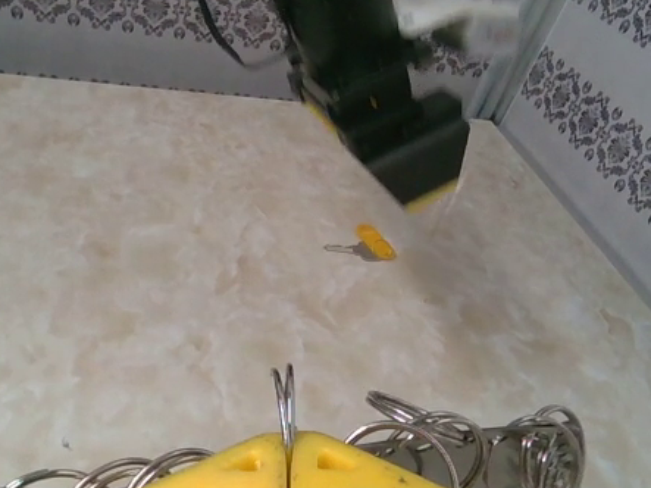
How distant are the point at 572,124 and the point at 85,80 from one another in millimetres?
603

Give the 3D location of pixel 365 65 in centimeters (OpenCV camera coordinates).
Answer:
(2.0, -9.3, 30.2)

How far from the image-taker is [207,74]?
0.725 metres

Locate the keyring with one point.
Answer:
[282, 402]

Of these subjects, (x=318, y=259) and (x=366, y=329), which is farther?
(x=318, y=259)

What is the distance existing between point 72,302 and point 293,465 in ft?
1.204

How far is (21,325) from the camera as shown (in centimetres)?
37.4

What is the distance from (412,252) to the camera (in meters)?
0.549

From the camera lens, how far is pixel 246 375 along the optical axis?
0.395 m

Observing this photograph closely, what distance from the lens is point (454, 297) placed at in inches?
20.31

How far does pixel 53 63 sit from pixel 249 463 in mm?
704

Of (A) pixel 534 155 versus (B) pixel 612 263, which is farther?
(A) pixel 534 155

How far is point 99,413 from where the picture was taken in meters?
0.344

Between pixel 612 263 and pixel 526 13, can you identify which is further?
pixel 526 13

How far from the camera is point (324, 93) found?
0.304 metres

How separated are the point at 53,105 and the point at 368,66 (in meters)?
0.408

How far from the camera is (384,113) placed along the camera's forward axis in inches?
11.80

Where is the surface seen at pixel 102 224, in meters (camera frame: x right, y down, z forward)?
(-0.185, -0.016, 0.466)
